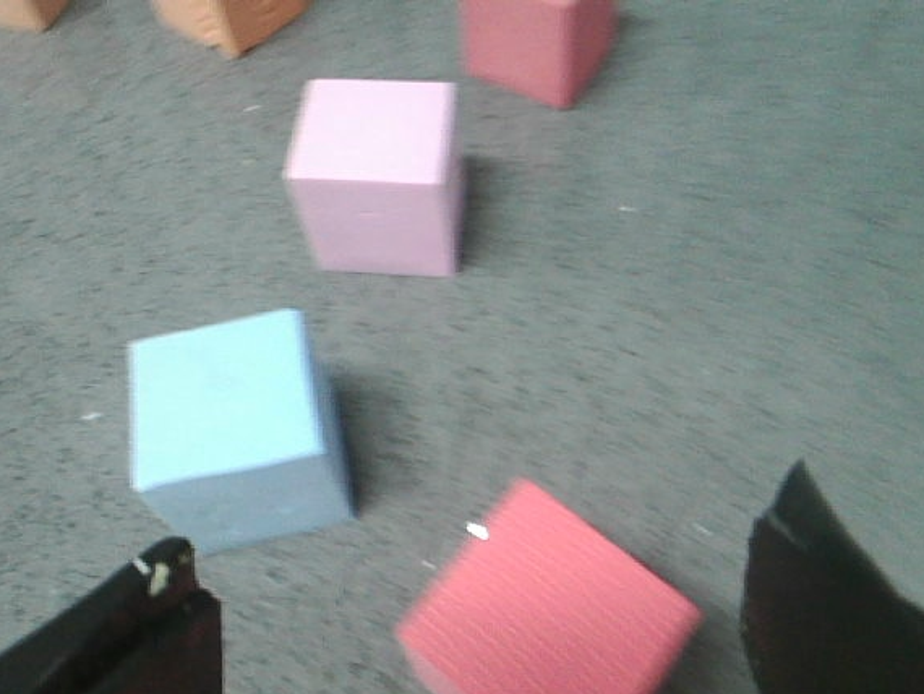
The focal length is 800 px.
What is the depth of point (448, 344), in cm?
34.7
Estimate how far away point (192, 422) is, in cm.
26.4
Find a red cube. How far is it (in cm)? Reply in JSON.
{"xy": [540, 49], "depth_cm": 39.9}
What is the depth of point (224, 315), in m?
0.361
